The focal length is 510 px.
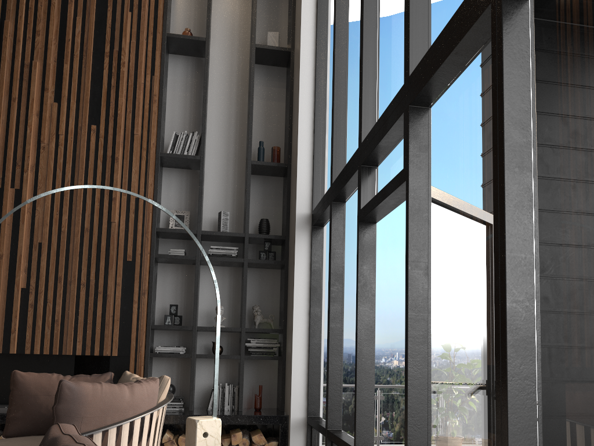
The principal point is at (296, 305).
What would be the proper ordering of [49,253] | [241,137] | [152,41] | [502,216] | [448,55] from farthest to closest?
1. [241,137]
2. [152,41]
3. [49,253]
4. [448,55]
5. [502,216]

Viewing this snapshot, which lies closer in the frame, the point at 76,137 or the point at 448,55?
the point at 448,55

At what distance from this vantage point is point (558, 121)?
1.62 metres

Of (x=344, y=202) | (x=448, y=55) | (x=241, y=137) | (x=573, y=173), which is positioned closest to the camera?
(x=573, y=173)

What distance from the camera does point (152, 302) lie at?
17.3 ft

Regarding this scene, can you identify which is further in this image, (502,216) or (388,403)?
(388,403)

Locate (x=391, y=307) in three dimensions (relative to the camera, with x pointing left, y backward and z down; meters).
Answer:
(-4.67, -25.02, 0.09)

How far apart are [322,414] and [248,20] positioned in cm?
469

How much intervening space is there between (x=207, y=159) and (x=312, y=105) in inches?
53.6

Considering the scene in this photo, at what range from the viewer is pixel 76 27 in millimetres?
5217

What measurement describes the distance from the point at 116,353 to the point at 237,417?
1343mm

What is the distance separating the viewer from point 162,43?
5528 mm

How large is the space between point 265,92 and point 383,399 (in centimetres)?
385

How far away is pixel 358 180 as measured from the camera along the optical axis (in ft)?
11.5

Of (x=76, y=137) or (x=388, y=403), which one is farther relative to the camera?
(x=388, y=403)

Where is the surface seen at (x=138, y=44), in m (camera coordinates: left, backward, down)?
(1.66, -5.33, -2.74)

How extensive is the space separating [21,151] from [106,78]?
1.13 meters

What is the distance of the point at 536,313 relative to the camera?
5.52 ft

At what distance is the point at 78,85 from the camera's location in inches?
205

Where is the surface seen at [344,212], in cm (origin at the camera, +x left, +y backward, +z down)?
(-40, -430, -79)

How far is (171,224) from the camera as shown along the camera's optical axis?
18.2 feet

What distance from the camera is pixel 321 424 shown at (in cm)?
445

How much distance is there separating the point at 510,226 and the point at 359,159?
197cm
